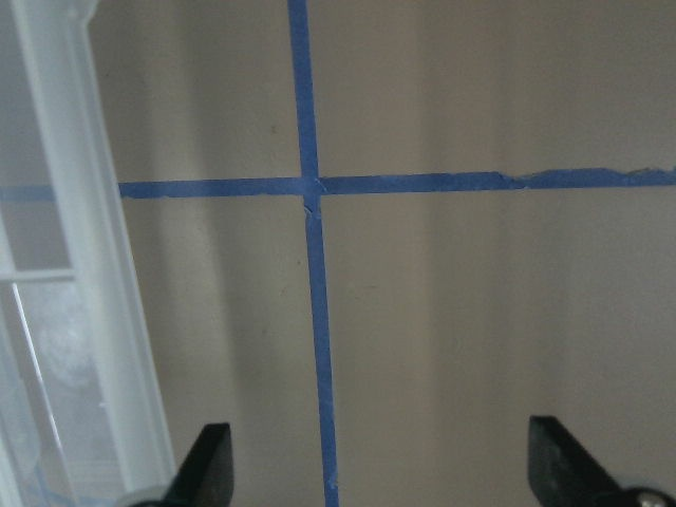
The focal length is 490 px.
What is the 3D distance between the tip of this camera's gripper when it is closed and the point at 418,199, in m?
0.14

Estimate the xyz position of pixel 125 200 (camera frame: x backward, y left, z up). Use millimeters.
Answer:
(-296, 133, 30)

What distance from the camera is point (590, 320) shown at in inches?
10.66

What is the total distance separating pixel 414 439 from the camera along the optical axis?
31.1cm

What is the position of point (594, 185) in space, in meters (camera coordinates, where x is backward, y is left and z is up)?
(-0.250, -0.128, 0.033)

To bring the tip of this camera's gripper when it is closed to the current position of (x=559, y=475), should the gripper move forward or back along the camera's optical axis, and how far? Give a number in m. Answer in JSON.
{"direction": "back", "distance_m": 0.035}

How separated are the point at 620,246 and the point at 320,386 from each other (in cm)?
19.1

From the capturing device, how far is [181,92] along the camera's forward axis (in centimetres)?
27.2

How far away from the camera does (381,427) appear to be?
312 mm

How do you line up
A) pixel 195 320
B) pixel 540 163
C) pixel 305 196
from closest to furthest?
pixel 540 163
pixel 305 196
pixel 195 320

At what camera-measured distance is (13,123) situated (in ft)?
0.96

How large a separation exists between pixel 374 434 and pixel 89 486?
22.7cm

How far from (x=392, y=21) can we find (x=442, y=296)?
149mm

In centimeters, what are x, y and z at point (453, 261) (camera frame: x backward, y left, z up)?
(-27.4, -6.1, -0.6)

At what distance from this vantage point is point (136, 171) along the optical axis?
0.949 feet

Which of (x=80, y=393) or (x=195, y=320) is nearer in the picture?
(x=195, y=320)

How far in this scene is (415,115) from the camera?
255 mm

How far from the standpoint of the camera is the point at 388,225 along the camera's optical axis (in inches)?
10.78

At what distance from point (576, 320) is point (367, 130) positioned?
0.16m

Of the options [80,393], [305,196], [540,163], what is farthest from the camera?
[80,393]

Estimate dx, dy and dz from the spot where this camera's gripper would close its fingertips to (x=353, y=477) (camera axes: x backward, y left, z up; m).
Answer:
(-0.168, 0.005, -0.093)

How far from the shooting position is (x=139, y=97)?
27.6 cm

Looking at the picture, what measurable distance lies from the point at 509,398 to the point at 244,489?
0.20 meters

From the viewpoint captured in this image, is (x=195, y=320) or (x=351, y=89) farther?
(x=195, y=320)

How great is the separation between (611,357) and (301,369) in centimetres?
18.2

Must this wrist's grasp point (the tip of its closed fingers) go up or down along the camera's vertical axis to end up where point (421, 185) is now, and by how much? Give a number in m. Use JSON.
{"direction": "up", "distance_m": 0.095}

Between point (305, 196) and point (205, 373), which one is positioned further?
point (205, 373)
